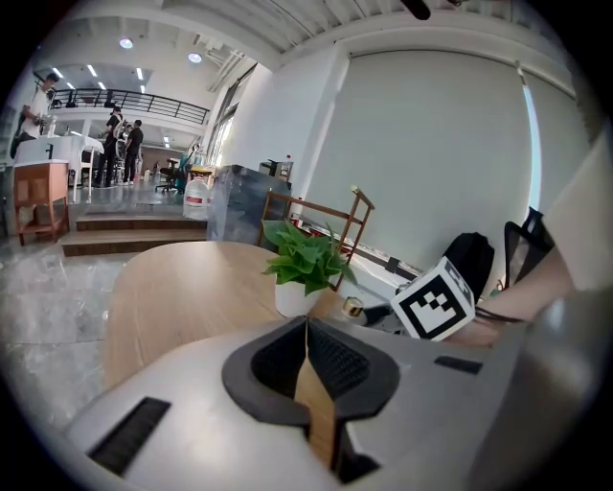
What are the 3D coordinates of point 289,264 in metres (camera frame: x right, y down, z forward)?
(-0.027, 0.029, 0.227)

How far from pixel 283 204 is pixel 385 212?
0.819 m

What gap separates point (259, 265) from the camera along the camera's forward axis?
1.536 ft

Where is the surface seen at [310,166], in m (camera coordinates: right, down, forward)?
(0.038, -0.745, 1.255)

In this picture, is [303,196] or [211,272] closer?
[211,272]

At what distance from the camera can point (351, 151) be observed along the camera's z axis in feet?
3.469

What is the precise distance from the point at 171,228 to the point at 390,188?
2116 mm

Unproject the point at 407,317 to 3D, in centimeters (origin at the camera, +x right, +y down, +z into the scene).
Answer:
(11.0, 7.9, 13.0)

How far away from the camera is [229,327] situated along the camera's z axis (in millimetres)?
227

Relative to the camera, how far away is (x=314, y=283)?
0.812ft

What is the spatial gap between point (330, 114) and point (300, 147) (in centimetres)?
49.5

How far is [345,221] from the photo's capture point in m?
1.138

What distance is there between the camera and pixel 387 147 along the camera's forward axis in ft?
2.907

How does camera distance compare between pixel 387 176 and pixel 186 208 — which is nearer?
pixel 387 176

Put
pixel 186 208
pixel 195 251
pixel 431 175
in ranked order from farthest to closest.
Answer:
pixel 186 208 > pixel 431 175 > pixel 195 251

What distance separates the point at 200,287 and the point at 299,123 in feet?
5.096

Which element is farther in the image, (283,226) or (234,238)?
(234,238)

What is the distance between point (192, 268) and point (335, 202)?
1111 millimetres

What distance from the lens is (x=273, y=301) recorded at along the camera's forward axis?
333 millimetres

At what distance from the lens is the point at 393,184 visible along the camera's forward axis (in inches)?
35.53

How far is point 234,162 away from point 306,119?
5.081 feet

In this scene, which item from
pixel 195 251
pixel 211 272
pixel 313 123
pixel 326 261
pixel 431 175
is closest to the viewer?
pixel 326 261

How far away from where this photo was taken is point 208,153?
13.646ft
